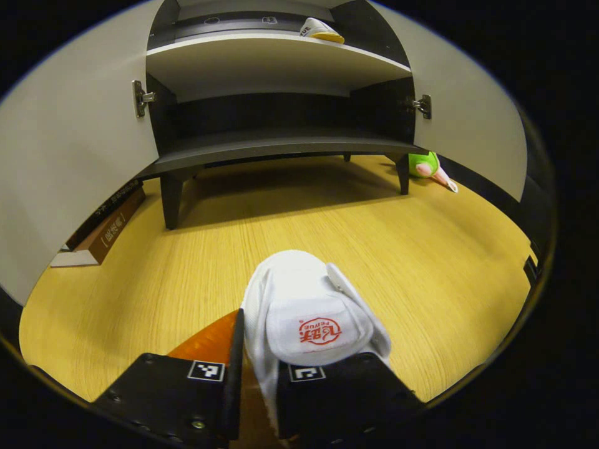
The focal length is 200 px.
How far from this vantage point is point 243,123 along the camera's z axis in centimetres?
42.2

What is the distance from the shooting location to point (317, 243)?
0.829 ft

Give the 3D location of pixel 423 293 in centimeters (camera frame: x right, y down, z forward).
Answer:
(14.5, 8.6, 18.1)

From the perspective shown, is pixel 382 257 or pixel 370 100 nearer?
pixel 382 257

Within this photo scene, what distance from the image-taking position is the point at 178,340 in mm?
129

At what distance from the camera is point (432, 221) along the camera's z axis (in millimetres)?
295

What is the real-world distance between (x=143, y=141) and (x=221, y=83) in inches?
10.79

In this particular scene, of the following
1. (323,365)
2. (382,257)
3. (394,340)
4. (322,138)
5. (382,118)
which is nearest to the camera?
(323,365)

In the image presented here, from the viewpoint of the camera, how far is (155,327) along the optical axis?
0.135 meters

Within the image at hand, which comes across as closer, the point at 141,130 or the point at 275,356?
the point at 275,356

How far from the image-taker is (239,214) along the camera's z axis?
12.10 inches

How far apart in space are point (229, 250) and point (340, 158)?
49.9 cm

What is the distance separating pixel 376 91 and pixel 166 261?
565mm

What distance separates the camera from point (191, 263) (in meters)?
0.216

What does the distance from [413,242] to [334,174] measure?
27.6cm

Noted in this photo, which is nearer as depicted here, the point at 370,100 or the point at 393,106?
the point at 393,106

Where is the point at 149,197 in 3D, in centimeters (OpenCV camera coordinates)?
(-35.1, -7.4, 37.1)

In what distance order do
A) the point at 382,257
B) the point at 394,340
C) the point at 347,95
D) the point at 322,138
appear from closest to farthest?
the point at 394,340, the point at 382,257, the point at 322,138, the point at 347,95

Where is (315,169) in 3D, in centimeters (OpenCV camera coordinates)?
(4.4, -15.6, 48.8)

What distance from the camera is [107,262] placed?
0.638ft

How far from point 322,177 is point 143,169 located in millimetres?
362

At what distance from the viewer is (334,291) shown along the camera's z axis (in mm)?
144

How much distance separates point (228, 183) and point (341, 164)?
1.023 feet
